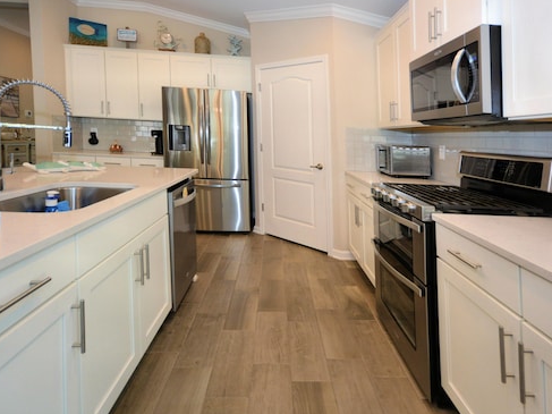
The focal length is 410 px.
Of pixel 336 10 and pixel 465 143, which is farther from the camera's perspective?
pixel 336 10

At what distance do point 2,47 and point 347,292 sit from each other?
6835 mm

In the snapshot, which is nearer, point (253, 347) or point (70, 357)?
point (70, 357)

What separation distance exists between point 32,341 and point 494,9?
6.53ft

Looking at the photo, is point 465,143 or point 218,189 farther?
point 218,189

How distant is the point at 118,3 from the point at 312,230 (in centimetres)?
392

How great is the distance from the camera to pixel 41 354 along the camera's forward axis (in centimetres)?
107

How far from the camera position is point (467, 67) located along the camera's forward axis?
1.80 metres

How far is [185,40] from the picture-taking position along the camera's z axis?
5630 mm

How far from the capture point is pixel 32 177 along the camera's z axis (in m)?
2.38

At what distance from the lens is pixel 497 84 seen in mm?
1665

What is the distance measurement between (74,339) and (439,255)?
137 centimetres

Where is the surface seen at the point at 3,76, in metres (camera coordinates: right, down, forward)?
(-4.42, -2.12, 6.71)

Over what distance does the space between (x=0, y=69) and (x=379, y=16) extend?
19.7ft

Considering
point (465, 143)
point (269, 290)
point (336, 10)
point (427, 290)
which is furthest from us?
point (336, 10)

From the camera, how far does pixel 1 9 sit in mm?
6134

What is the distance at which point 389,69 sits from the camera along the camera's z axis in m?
3.52

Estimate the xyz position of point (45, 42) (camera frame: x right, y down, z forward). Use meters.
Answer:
(-2.57, -1.84, 4.62)

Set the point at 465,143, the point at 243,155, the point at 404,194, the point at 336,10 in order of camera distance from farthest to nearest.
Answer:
the point at 243,155 > the point at 336,10 > the point at 465,143 > the point at 404,194

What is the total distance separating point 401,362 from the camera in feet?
6.78

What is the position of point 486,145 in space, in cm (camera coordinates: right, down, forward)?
(122, -35, 235)

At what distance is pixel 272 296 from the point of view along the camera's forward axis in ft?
9.93

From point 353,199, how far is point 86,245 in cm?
269
